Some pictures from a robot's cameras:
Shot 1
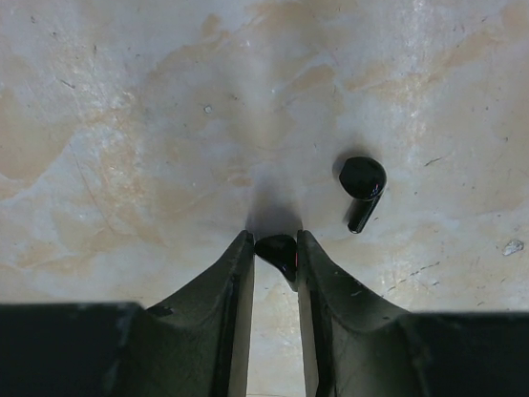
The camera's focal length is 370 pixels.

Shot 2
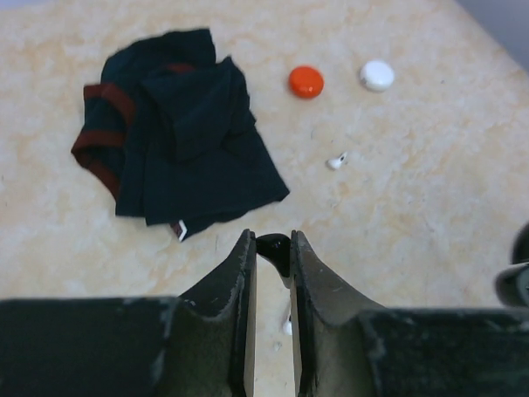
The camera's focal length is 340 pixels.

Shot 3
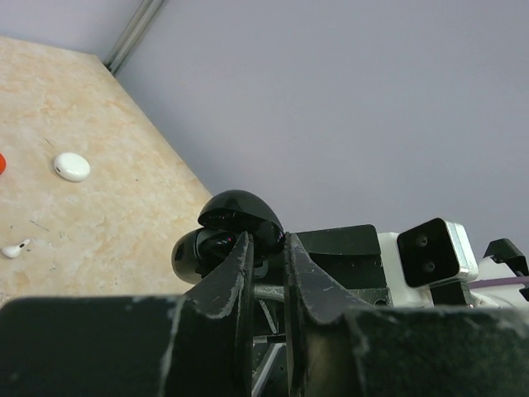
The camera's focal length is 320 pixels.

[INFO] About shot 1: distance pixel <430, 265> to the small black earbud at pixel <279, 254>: 7.0 centimetres
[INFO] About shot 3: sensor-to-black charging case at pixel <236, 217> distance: 14.9 centimetres
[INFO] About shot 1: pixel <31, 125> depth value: 12.6 centimetres
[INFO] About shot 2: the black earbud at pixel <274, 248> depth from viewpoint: 14.6 centimetres
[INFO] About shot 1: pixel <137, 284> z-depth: 16.4 centimetres
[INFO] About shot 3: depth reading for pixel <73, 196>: 46.7 centimetres
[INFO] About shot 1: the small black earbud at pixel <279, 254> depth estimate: 14.6 centimetres
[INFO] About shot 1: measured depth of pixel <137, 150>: 13.2 centimetres
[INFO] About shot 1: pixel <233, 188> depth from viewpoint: 14.0 centimetres
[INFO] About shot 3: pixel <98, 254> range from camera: 44.0 centimetres
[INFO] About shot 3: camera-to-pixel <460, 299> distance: 20.3 centimetres
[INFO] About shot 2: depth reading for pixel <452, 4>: 60.8 centimetres
